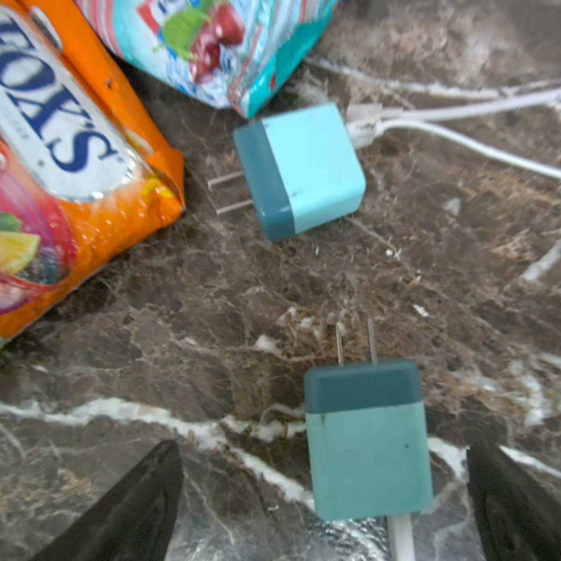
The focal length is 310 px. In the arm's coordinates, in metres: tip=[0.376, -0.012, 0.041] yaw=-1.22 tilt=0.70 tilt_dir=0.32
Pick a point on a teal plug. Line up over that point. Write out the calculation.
Teal plug: pixel (366, 437)
Spot straight below the gripper: (319, 453)
Gap right in the image ≈ 0.015 m
Gap up in the image ≈ 0.004 m
Image right, in the arm's axes = (cos(yaw), sin(yaw)) = (cos(-1.22), sin(-1.22)) = (0.344, -0.939)
Image up, in the arm's axes = (-sin(yaw), cos(yaw)) = (0.939, 0.344)
Move = gap right · image right + gap up · image up = 0.015 · (0.344, -0.939) + 0.004 · (0.939, 0.344) = (0.009, -0.013) m
Target = tip + move = (0.376, -0.012) + (0.009, -0.013) = (0.385, -0.025) m
Length of the move = √(0.009² + (-0.013)²) = 0.016 m
Lined up before the move (within 0.02 m)? 0.016 < 0.02, so yes
